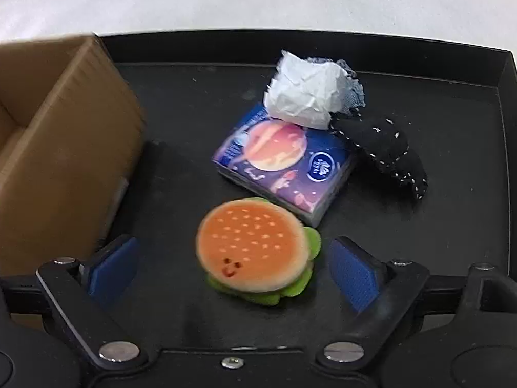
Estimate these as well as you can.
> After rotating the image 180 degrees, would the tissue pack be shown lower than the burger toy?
yes
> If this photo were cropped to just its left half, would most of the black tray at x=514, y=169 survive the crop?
no
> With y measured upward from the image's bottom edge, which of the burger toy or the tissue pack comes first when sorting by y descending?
the tissue pack
